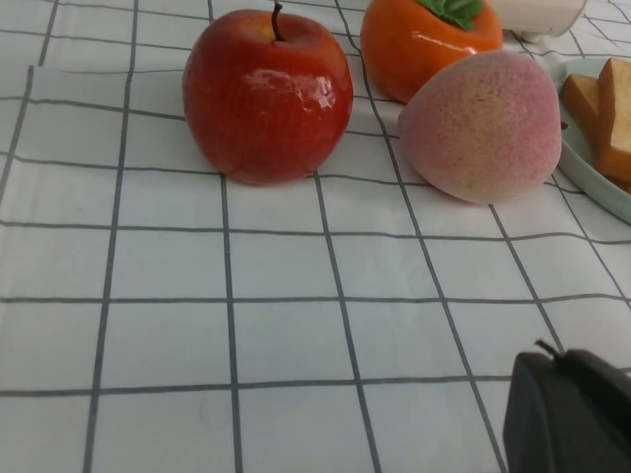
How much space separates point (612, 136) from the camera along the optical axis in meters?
0.344

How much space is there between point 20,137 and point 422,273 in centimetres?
20.0

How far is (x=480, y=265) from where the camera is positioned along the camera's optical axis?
0.993 feet

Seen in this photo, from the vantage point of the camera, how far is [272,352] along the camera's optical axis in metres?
0.239

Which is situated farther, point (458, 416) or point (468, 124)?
point (468, 124)

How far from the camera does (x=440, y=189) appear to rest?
317mm

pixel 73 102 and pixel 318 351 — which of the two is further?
pixel 73 102

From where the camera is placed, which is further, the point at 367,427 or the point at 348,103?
the point at 348,103

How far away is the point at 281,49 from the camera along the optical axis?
0.256m

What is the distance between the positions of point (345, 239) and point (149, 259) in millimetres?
92

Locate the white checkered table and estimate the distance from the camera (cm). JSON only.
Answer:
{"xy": [169, 328], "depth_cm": 23.7}

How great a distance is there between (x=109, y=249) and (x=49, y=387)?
0.067 metres

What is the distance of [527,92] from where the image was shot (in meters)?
0.282

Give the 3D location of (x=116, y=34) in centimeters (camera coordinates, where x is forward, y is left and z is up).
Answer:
(37.3, 12.0, 12.2)

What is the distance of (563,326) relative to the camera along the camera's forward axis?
28.7 cm

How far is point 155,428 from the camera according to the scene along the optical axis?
207 mm

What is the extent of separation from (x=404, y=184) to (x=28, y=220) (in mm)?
182

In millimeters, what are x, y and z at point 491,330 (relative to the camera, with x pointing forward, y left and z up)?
(274, -79, -42)
